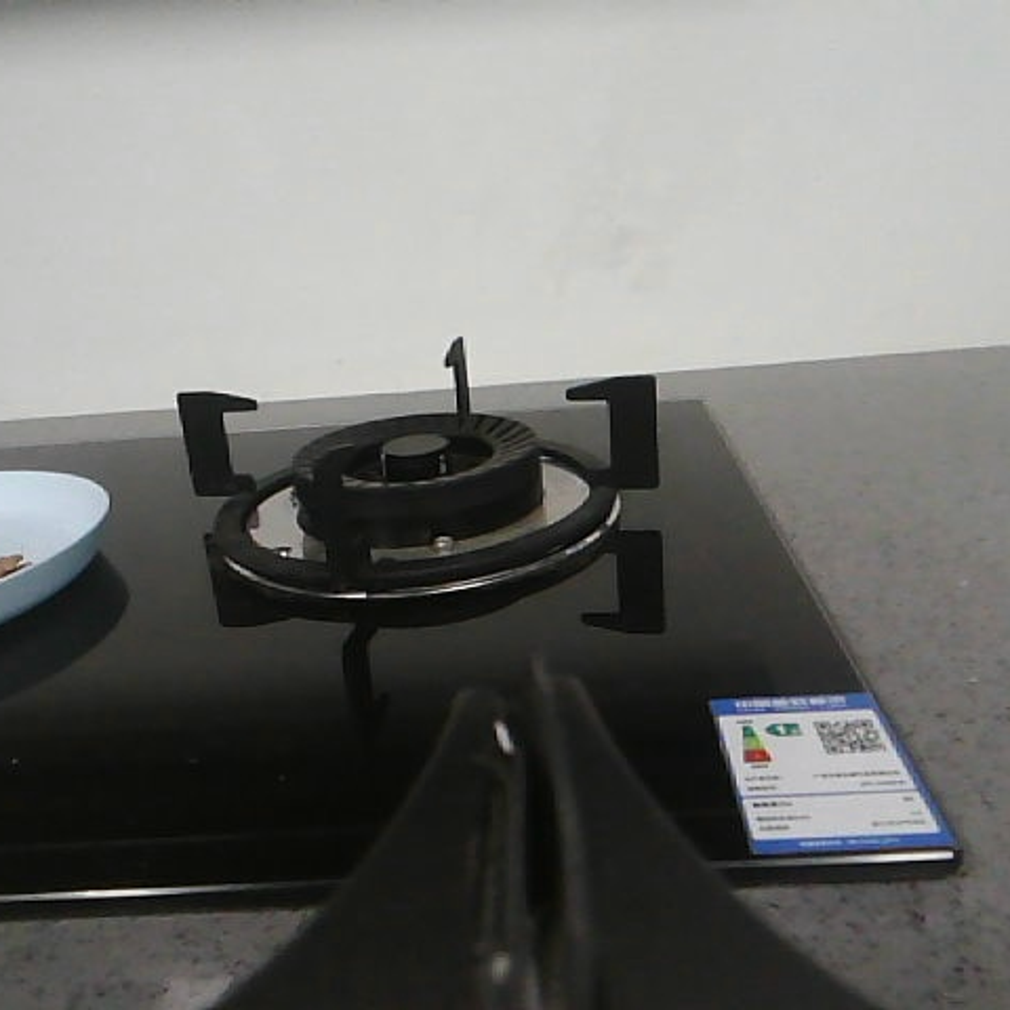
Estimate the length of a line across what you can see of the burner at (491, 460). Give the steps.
Real size ≈ 19.7 cm
Edges: (222, 507), (655, 432)
Apparent size = √((655 - 222)² + (507 - 432)²) = 439 px
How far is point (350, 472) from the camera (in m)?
0.460
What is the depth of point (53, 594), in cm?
41.9
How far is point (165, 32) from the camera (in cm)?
65.9
